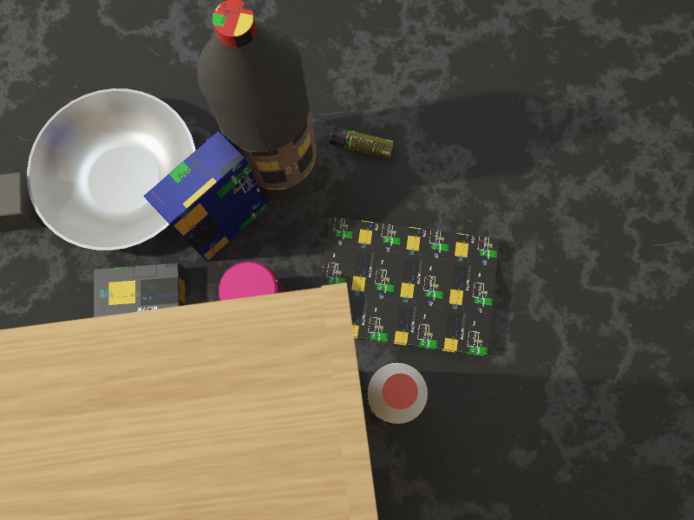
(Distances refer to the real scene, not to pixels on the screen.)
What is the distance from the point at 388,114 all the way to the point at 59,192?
385 millimetres

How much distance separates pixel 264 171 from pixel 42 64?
348 millimetres

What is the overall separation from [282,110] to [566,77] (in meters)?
0.406

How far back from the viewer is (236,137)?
0.641m

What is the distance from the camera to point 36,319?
79.3 centimetres

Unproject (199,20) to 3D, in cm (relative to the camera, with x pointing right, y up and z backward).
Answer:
(-17.8, 29.1, -86.7)

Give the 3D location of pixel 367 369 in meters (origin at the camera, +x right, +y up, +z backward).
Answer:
(0.022, -0.119, -0.773)

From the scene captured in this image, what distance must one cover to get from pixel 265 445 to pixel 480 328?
54.0 centimetres

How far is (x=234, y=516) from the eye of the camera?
0.244 m

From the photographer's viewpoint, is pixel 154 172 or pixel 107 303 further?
pixel 154 172

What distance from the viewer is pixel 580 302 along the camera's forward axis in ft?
2.572

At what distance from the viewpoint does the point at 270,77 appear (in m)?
0.568

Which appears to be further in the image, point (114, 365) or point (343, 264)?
point (343, 264)

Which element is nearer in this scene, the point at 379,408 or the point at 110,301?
the point at 379,408

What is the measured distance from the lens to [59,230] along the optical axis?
2.534ft

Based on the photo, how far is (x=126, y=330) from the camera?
258 millimetres

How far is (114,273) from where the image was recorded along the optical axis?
0.772 meters
